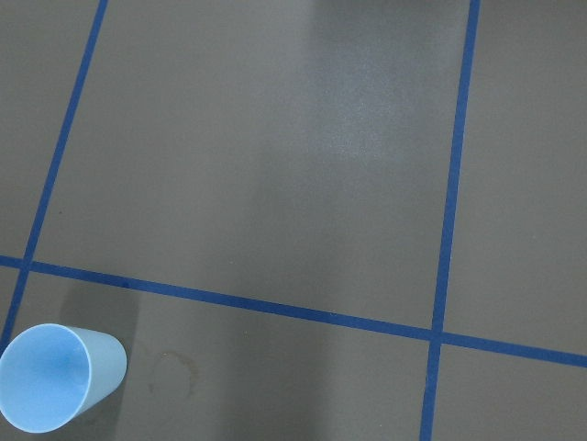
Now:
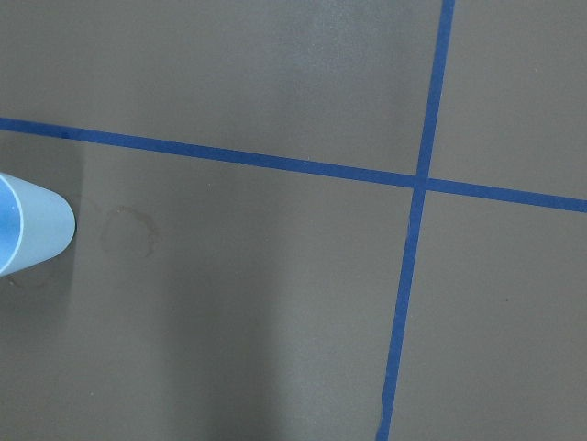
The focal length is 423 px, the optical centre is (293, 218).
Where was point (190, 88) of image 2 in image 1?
[234, 248]
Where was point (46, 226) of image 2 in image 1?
[106, 373]
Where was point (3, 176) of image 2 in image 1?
[75, 332]
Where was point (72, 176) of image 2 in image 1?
[128, 321]
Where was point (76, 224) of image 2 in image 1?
[128, 365]
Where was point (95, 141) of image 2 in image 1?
[151, 291]
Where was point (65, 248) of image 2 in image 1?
[116, 388]
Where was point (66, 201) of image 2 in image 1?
[121, 344]
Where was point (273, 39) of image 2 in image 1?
[306, 208]
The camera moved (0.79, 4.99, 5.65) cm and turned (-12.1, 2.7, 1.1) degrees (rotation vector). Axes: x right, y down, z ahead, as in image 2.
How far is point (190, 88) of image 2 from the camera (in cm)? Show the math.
Same point in image 1: (234, 248)
Lens distortion: small
Without the rotation = (234, 248) rotated by (12.1, -2.7, -1.1) degrees = (213, 159)
Shift in y = 159 - 88 = 71 px
Pixels from centre = 159 - 218 = -59 px
Depth = (focal length * move down - pixels from centre * move ahead) / shift = (423 * 4.99 - (-59) * 5.65) / 71 = (2110.77 - (-333.35)) / 71 = 2444.12 / 71 = 34.4 cm
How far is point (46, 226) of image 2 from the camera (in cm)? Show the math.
Same point in image 1: (106, 373)
Lens distortion: small
Without the rotation = (106, 373) rotated by (12.1, -2.7, -1.1) degrees = (95, 283)
Shift in y = 283 - 226 = 57 px
Pixels from centre = 283 - 218 = 65 px
Depth = (focal length * move down - pixels from centre * move ahead) / shift = (423 * 4.99 - 65 * 5.65) / 57 = (2110.77 - 367.25) / 57 = 1743.52 / 57 = 30.6 cm
